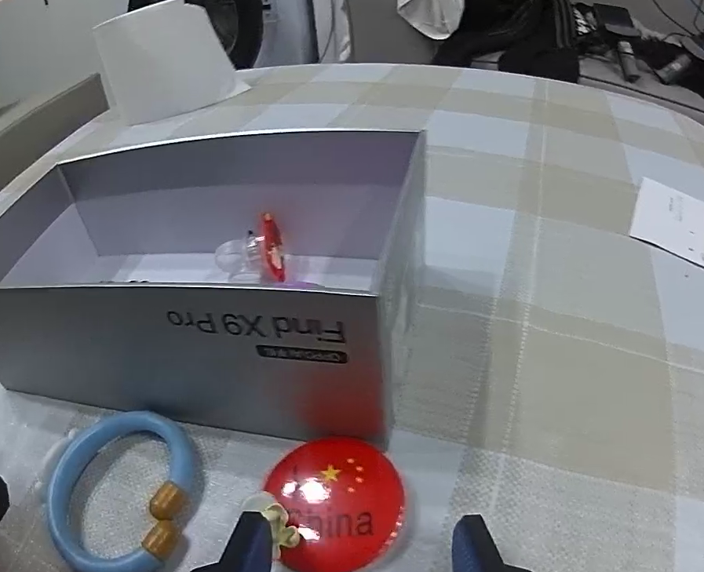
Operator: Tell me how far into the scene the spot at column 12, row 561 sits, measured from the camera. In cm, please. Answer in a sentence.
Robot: The distance from the camera to the spot at column 12, row 561 is 11.7 cm.
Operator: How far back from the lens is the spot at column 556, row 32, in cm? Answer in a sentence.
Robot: The z-distance from the camera to the spot at column 556, row 32 is 92.2 cm.
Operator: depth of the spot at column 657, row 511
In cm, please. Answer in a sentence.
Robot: The spot at column 657, row 511 sits 11.6 cm from the camera.
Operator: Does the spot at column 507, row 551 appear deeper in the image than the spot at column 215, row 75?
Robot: no
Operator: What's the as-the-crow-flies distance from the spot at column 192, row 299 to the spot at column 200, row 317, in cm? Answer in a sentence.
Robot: The 3D distance between the spot at column 192, row 299 and the spot at column 200, row 317 comes to 0.6 cm.
